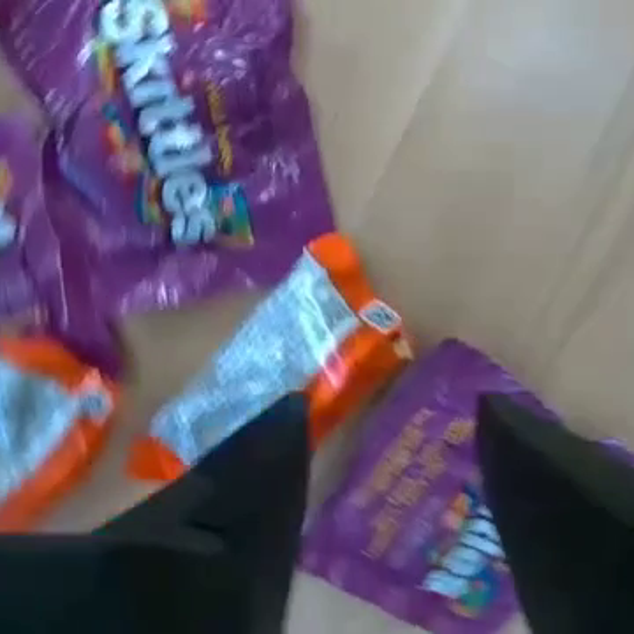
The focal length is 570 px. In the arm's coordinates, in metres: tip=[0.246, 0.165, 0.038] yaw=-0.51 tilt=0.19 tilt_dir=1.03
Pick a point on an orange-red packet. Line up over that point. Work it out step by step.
Orange-red packet: pixel (319, 342)
Where the gripper would land: (388, 374)
Gap right in the picture ≈ -0.017 m
Gap up in the picture ≈ 0.009 m
Picture right, in the arm's axes = (cos(yaw), sin(yaw)) = (cos(-0.51), sin(-0.51)) = (0.873, -0.488)
Picture up, in the arm's axes = (-sin(yaw), cos(yaw)) = (0.488, 0.873)
Move = gap right * picture right + gap up * picture up = -0.017 * (0.873, -0.488) + 0.009 * (0.488, 0.873) = (-0.010, 0.016) m
New position = tip + move = (0.246, 0.165) + (-0.010, 0.016) = (0.236, 0.181) m
Distance to move = sqrt((-0.010)^2 + 0.016^2) = 0.019 m
Lined up already (within 0.02 m)? 0.019 < 0.02, so yes
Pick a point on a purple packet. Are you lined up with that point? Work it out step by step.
Purple packet: pixel (162, 81)
Where the gripper would land: (388, 374)
Gap right in the picture ≈ -0.053 m
Gap up in the picture ≈ 0.071 m
Picture right, in the arm's axes = (cos(yaw), sin(yaw)) = (cos(-0.51), sin(-0.51)) = (0.873, -0.488)
Picture up, in the arm's axes = (-sin(yaw), cos(yaw)) = (0.488, 0.873)
Move = gap right * picture right + gap up * picture up = -0.053 * (0.873, -0.488) + 0.071 * (0.488, 0.873) = (-0.012, 0.088) m
New position = tip + move = (0.246, 0.165) + (-0.012, 0.088) = (0.234, 0.253) m
Distance to move = sqrt((-0.012)^2 + 0.088^2) = 0.089 m
Lined up (within 0.02 m)? 0.089 >= 0.02, so no
